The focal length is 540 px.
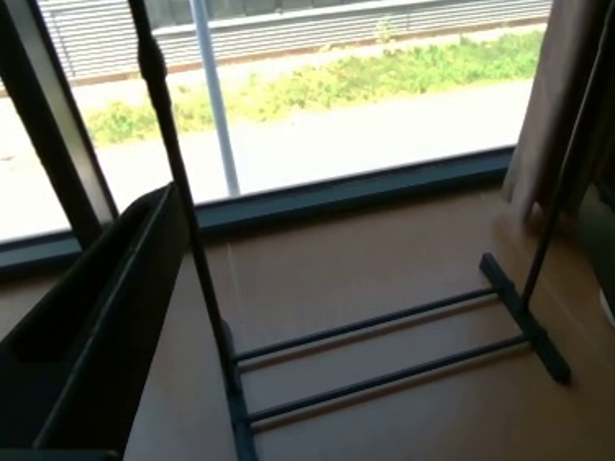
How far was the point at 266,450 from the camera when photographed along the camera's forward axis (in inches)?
40.47

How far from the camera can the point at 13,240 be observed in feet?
4.891

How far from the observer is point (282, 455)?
1027mm

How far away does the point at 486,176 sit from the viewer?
1.615m
